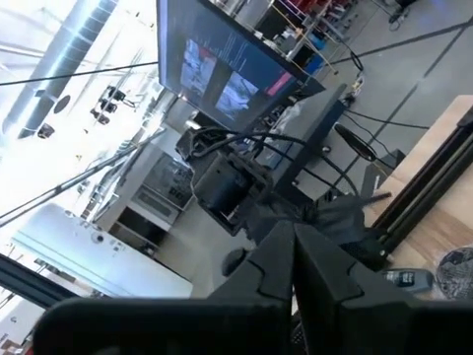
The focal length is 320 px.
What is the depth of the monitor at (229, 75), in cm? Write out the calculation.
Physical size ≈ 41.3 cm
Endpoints: (158, 22), (272, 108)
Size in the image = sqrt((272 - 158)^2 + (108 - 22)^2) = 143 px
Depth = focal length * physical size / size in the image = 320 * 41.3 / 143 = 92.4 cm
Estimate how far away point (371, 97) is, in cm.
341.1
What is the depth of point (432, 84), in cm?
255.7
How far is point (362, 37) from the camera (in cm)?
468.0
